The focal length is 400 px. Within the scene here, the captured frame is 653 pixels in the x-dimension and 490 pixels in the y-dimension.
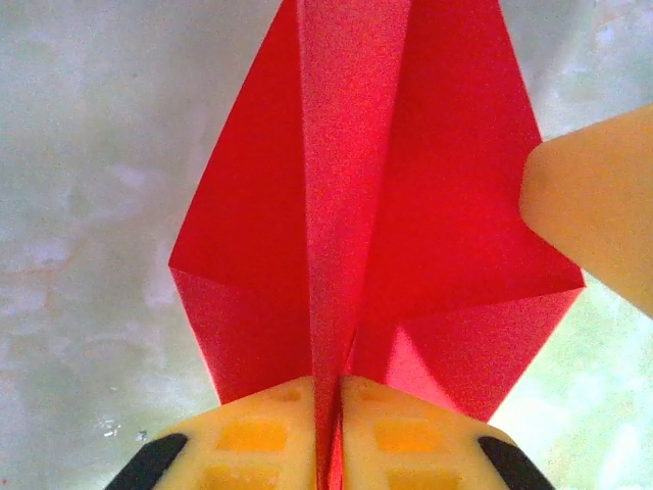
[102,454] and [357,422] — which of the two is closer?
[357,422]

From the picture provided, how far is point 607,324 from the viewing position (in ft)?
0.442

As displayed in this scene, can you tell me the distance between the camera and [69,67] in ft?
0.271

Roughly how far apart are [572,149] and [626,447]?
141 mm

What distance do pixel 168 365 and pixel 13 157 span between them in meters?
0.056

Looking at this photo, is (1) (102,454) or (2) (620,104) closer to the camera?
(1) (102,454)

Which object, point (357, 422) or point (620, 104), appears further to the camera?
point (620, 104)

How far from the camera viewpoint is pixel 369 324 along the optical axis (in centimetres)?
9.3

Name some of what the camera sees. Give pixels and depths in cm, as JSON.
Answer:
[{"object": "bright red folded paper plane", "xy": [408, 204], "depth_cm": 9.1}]

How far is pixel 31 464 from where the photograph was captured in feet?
0.300

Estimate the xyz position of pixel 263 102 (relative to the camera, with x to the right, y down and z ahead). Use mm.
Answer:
(-14, -32, 90)

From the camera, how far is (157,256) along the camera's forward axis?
9.3cm

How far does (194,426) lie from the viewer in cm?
6.7

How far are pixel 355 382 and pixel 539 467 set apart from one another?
0.096m

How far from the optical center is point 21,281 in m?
0.086

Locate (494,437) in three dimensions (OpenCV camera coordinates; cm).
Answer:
(2.7, 3.1, 6.4)

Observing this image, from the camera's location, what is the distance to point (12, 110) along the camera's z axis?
3.19 inches

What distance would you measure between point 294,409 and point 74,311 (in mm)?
55
